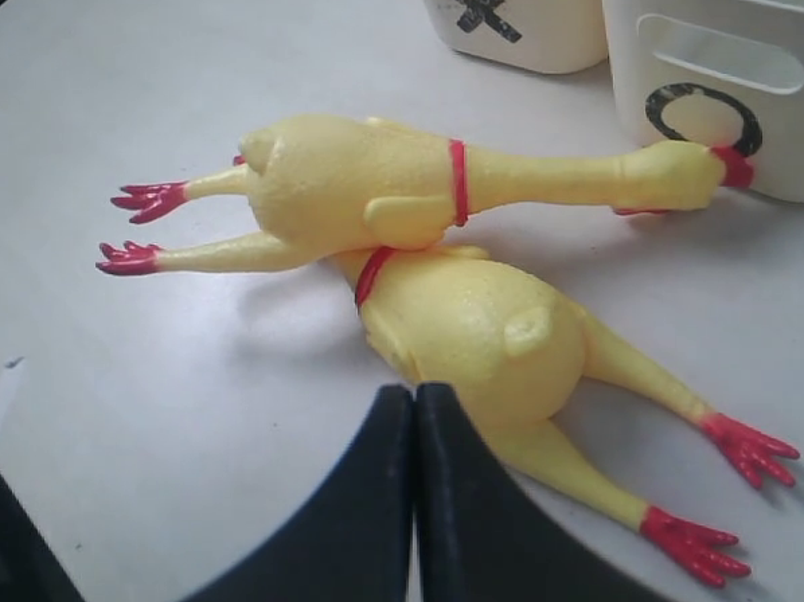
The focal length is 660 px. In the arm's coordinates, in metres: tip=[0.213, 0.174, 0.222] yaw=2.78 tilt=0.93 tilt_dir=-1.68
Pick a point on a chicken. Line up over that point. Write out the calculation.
Chicken: pixel (457, 317)
Spot straight below the gripper: (560, 570)
Error right in the image: about -0.029 m
Error up in the image: about 0.102 m
Image right, in the arm's axes = (cos(yaw), sin(yaw)) = (cos(2.78), sin(2.78)) = (-0.935, 0.354)
Image up, in the arm's axes = (-sin(yaw), cos(yaw)) = (-0.354, -0.935)
Move = error right * image right + error up * image up = -0.029 * (-0.935, 0.354) + 0.102 * (-0.354, -0.935) = (-0.009, -0.106) m
Goal = tip + move = (0.213, 0.174) + (-0.009, -0.106) = (0.204, 0.068) m
Distance to move = sqrt((-0.009)^2 + (-0.106)^2) = 0.106 m
Already lined up (within 0.02 m)? 0.106 >= 0.02, so no
